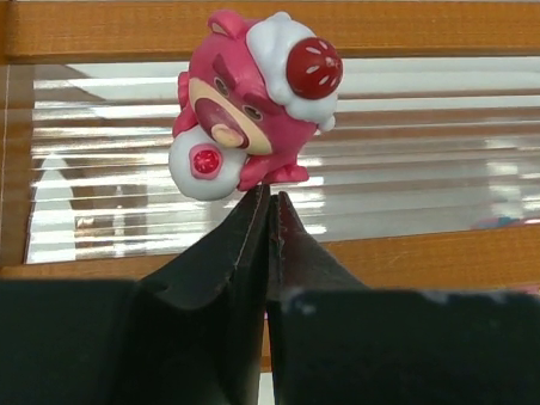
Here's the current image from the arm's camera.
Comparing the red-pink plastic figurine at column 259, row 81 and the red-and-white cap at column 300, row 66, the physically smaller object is the red-and-white cap.
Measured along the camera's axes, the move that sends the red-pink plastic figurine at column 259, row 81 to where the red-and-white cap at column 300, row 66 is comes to 1 cm to the right, 0 cm up and 1 cm back.
